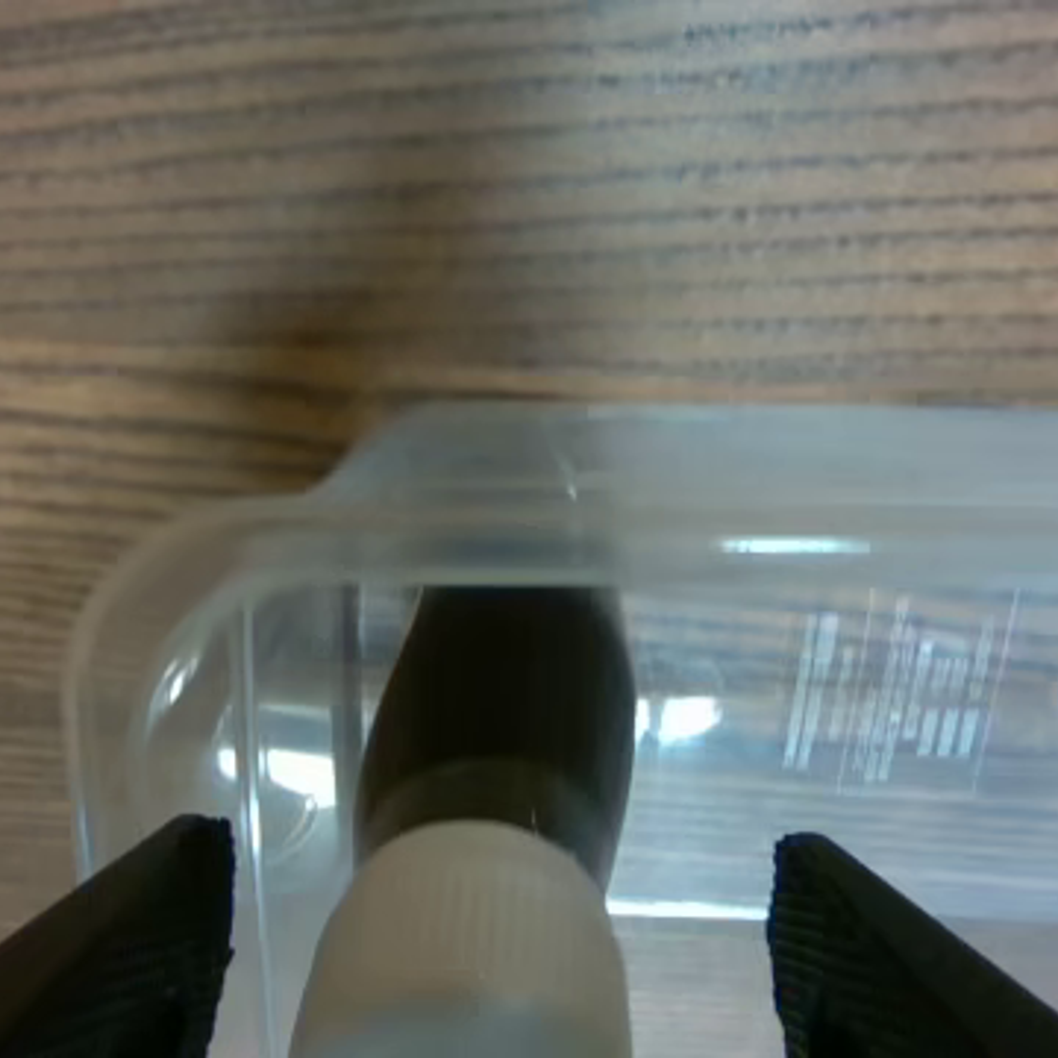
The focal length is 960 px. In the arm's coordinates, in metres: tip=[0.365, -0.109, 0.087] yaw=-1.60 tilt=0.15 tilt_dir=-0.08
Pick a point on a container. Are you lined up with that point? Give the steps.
Container: at (1033, 636)
Where the gripper would land: (489, 561)
Gap right in the image ≈ 0.108 m
Gap up in the image ≈ -0.015 m
Image right, in the arm's axes = (cos(yaw), sin(yaw)) = (cos(-1.60), sin(-1.60)) = (-0.029, -1.000)
Image up, in the arm's axes = (-sin(yaw), cos(yaw)) = (1.000, -0.029)
Move = gap right × image right + gap up × image up = 0.108 × (-0.029, -1.000) + (-0.015) × (1.000, -0.029) = (-0.018, -0.108) m
Target = tip + move = (0.365, -0.109) + (-0.018, -0.108) = (0.347, -0.217) m
Length of the move = √((-0.018)² + (-0.108)²) = 0.109 m
Lined up (within 0.02 m)? 0.109 ≥ 0.02, so no
